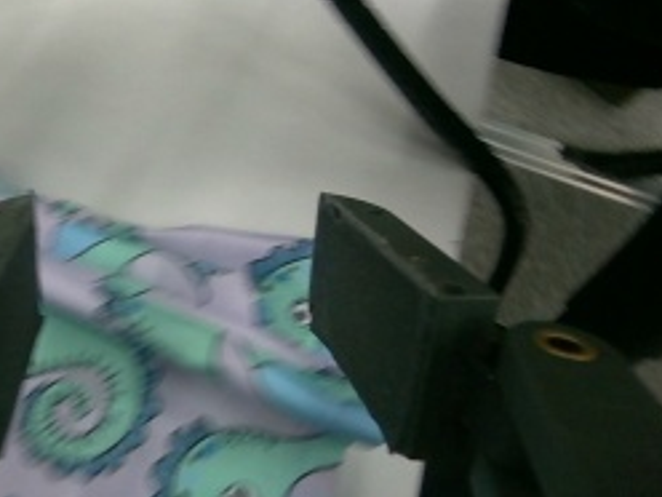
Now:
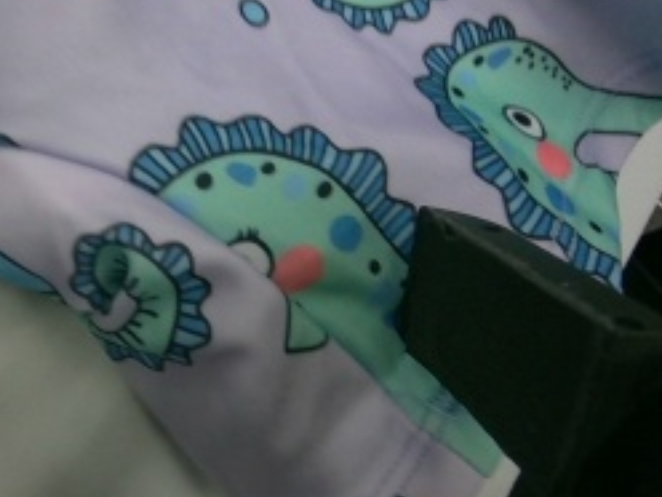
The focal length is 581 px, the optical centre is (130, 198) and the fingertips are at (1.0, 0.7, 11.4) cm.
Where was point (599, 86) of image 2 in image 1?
[297, 435]
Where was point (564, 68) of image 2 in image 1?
[265, 431]
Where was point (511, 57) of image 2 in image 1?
[220, 443]
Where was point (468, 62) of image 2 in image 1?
[188, 462]
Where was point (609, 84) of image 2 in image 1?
[303, 430]
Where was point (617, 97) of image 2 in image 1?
[312, 440]
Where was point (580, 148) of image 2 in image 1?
out of view
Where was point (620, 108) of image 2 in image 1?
[317, 447]
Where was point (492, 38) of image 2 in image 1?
[202, 434]
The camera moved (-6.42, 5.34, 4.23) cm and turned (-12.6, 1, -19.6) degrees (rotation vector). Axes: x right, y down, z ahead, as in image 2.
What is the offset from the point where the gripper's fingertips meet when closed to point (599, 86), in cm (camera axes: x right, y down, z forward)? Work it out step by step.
Match in image 1: (297, 435)
Lens distortion: small
Corrected for the turn = (297, 435) rotated by (12.6, -1, 19.6) degrees = (213, 334)
Shift in x = 213 - 599 = -386 px
Pixels from centre = 213 - 130 = 83 px
Depth = (focal length * move right - pixels from centre * move ahead) / shift = (581 * (-6.42) - 83 * 4.23) / (-386) = (-3730.02 - 351.09) / (-386) = -4081.11 / (-386) = 10.6 cm
Right of the camera: about 8.7 cm
Down from the camera: about -2.1 cm
From the fingertips = (right, down, depth) - fingertips = (8.7, -2.1, 10.6) - (1.0, 0.7, 11.4) = (7.7, -2.8, -0.8) cm
Between the fingers? no
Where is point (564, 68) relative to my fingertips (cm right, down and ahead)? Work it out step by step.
Match in image 1: (265, 431)
Lens distortion: small
Corrected for the turn = (265, 431) rotated by (12.6, -1, 19.6) degrees = (187, 322)
Shift in x = 187 - 564 = -377 px
Pixels from centre = 187 - 130 = 57 px
Depth = (focal length * move right - pixels from centre * move ahead) / shift = (581 * (-6.42) - 57 * 4.23) / (-377) = (-3730.02 - 241.11) / (-377) = -3971.13 / (-377) = 10.5 cm
Right of the camera = (x - centre x) * depth / focal length = (564 - 130) * 10.5 / 581 = 7.8 cm
Down from the camera = (y - centre y) * depth / focal length = (68 - 198) * 10.5 / 581 = -2.3 cm
From the fingertips = (right, down, depth) - fingertips = (7.8, -2.3, 10.5) - (1.0, 0.7, 11.4) = (6.8, -3.0, -0.9) cm
Between the fingers? no
